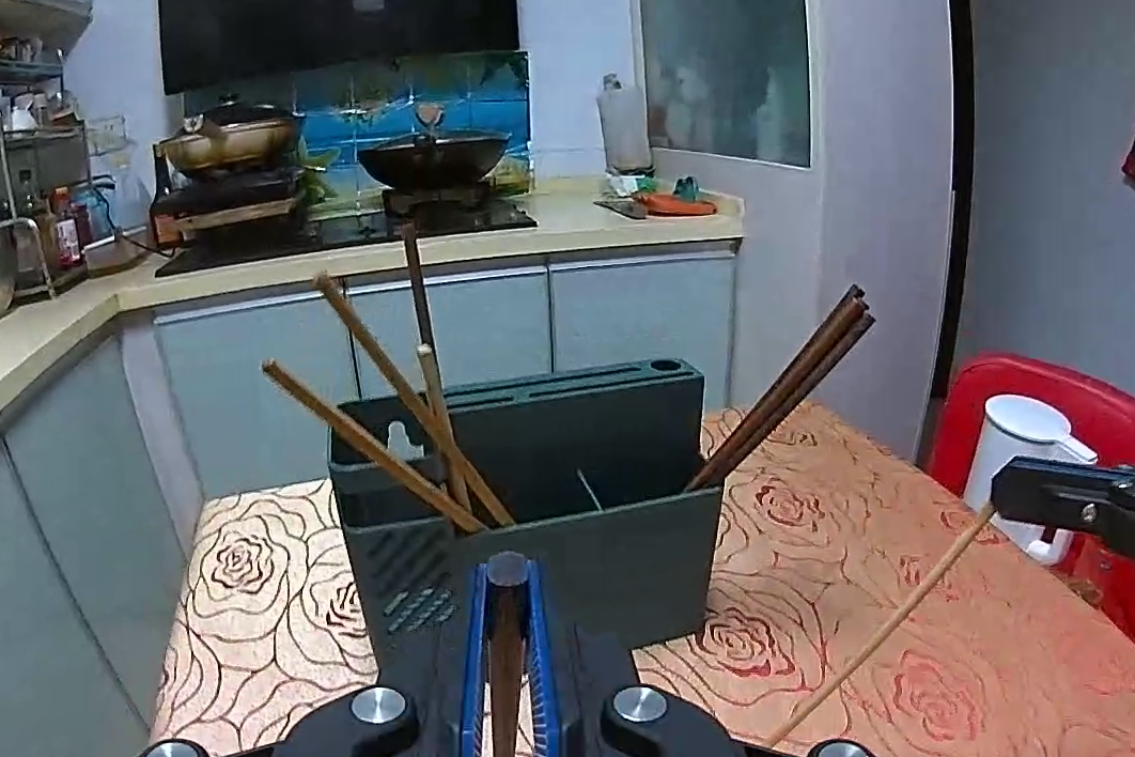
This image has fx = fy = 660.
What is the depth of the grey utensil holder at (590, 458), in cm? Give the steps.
Physical span ≈ 20.3 cm
Edge pixels: (347, 544), (722, 493)
Span in the image = √((722 - 347)² + (544 - 493)²) = 378 px
Depth = focal length · physical span / span in the image = 660 · 20.3 / 378 = 35.4 cm
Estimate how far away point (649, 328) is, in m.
1.24
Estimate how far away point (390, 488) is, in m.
0.31
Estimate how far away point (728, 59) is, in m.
1.09
